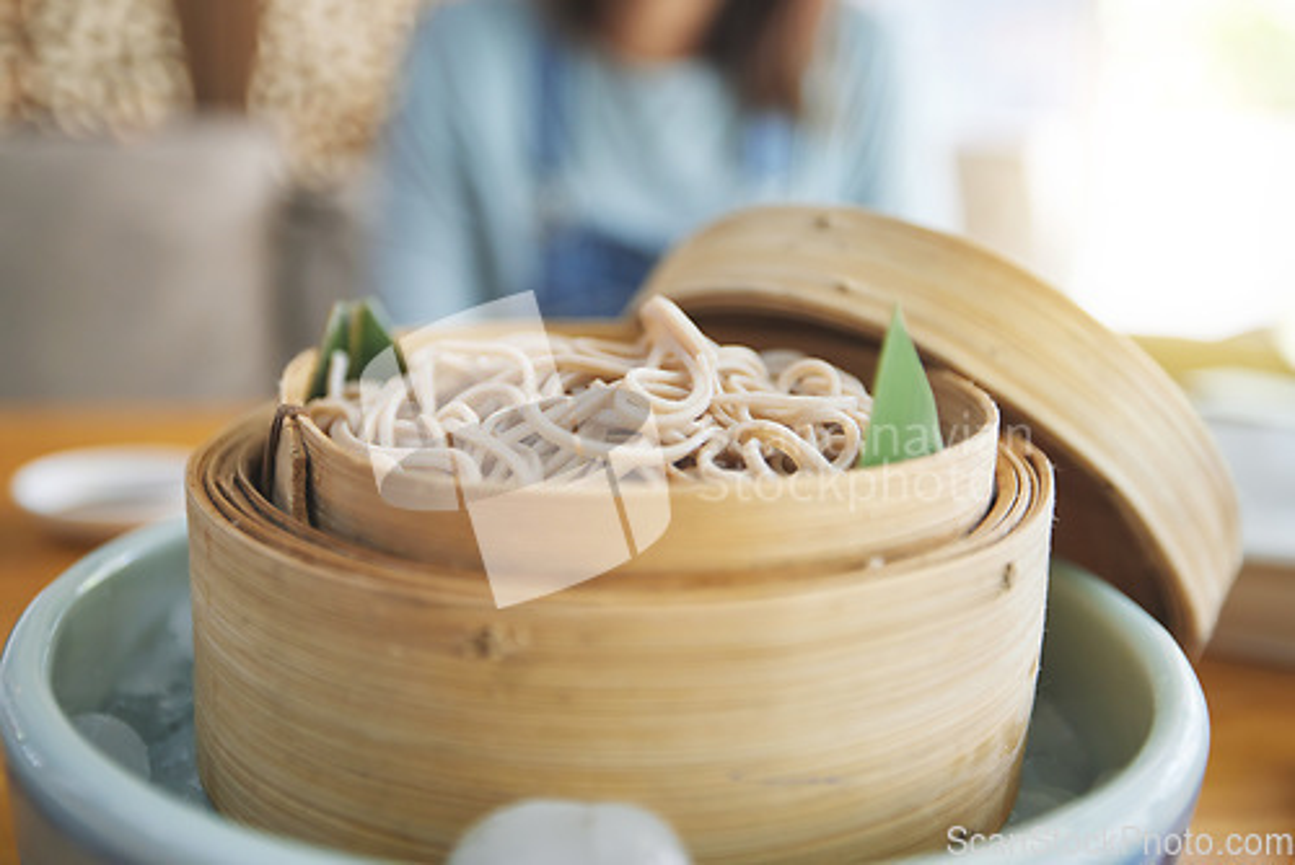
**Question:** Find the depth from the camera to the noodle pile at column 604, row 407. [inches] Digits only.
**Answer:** 14

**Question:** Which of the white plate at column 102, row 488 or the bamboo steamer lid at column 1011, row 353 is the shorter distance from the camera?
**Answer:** bamboo steamer lid

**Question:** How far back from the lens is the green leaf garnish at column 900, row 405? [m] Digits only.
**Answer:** 0.34

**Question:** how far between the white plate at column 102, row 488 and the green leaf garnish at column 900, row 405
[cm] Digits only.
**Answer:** 33

